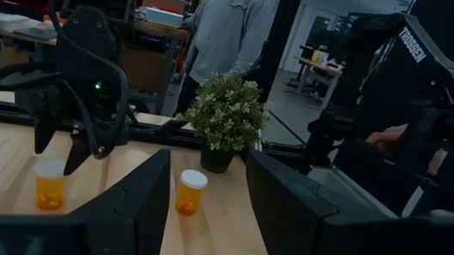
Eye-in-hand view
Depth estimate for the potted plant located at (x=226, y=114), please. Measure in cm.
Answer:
About 52.5 cm from the camera.
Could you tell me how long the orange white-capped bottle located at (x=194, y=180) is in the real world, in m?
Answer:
0.077 m.
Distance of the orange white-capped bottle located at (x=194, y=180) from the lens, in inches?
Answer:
Close to 18.3 in.
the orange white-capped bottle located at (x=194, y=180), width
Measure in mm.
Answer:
Roughly 40 mm.
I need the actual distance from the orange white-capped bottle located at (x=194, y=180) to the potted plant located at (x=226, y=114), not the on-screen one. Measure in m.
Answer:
~0.141 m
